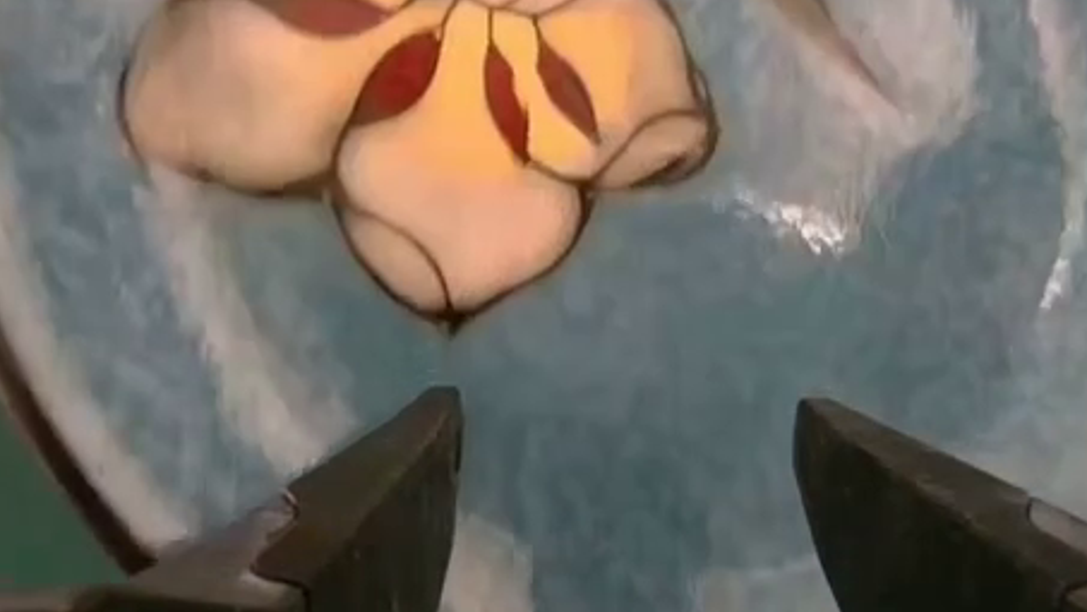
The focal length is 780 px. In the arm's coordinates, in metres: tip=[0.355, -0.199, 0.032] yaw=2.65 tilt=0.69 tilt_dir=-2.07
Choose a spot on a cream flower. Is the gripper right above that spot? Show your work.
Cream flower: pixel (399, 56)
Where the gripper would land: (625, 440)
Offset right in the image ≈ -0.036 m
Offset up in the image ≈ 0.058 m
Image right, in the arm's axes = (cos(yaw), sin(yaw)) = (cos(2.65), sin(2.65)) = (-0.882, 0.472)
Image up, in the arm's axes = (-sin(yaw), cos(yaw)) = (-0.472, -0.882)
Move = offset right × image right + offset up × image up = -0.036 × (-0.882, 0.472) + 0.058 × (-0.472, -0.882) = (0.004, -0.068) m
Target = tip + move = (0.355, -0.199) + (0.004, -0.068) = (0.359, -0.267) m
Length of the move = √(0.004² + (-0.068)²) = 0.068 m
Lined up (within 0.02 m)? 0.068 ≥ 0.02, so no
